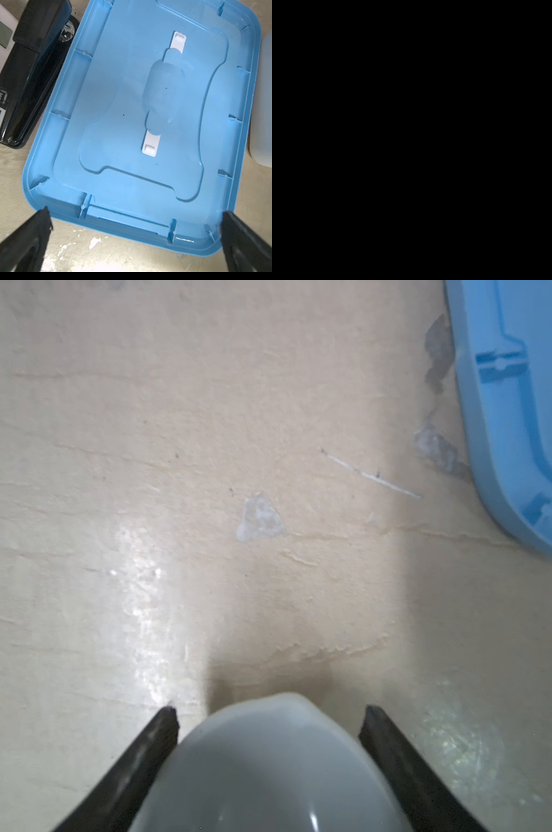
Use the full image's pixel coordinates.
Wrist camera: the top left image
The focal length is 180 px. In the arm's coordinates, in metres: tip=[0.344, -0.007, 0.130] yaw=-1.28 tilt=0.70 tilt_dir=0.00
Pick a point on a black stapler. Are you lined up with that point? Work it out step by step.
Black stapler: at (30, 64)
Where the gripper would land, going straight down: (110, 189)
Error right in the picture ≈ -0.079 m
Error up in the picture ≈ 0.110 m
Picture right, in the arm's axes = (cos(yaw), sin(yaw)) = (cos(-1.28), sin(-1.28)) = (0.287, -0.958)
Picture up, in the arm's axes = (-sin(yaw), cos(yaw)) = (0.958, 0.287)
Move = error right × picture right + error up × picture up = -0.079 × (0.287, -0.958) + 0.110 × (0.958, 0.287) = (0.083, 0.107) m
New position = tip + move = (0.344, -0.007) + (0.083, 0.107) = (0.427, 0.100) m
Distance to move = √(0.083² + 0.107²) = 0.135 m
Lined up (within 0.02 m)? 0.135 ≥ 0.02, so no
